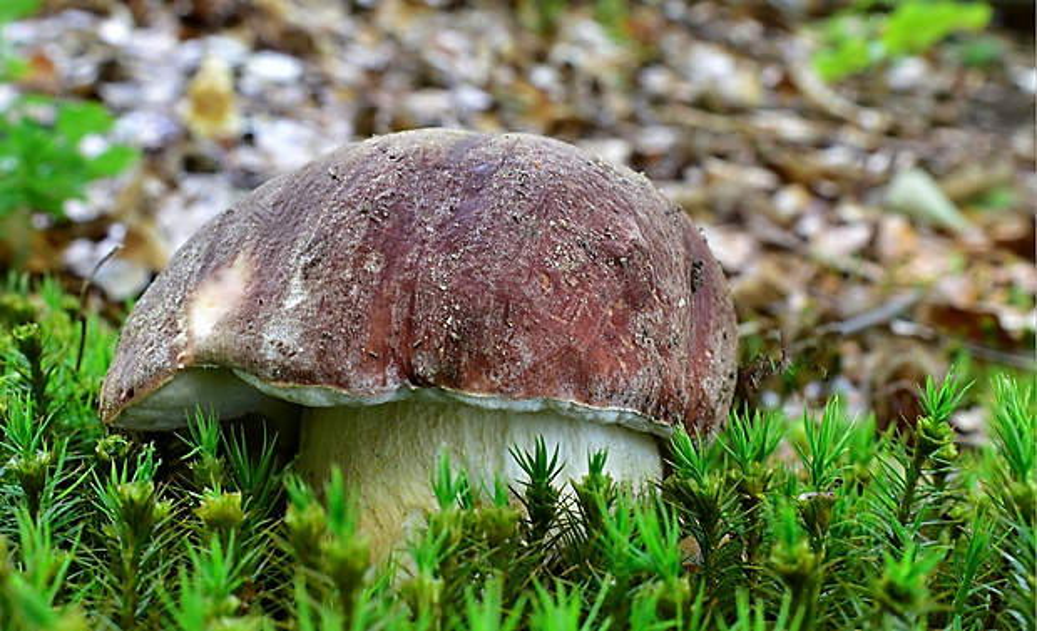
How far away from the viewer does the white mushroom stem near (470, 441) sit?
It's 28.3cm away.
the camera and the mushroom cap near (437, 290) less than 20cm apart?
No
How far is the white mushroom stem near (470, 441) to the spot at (310, 317)?
About 4.5cm.
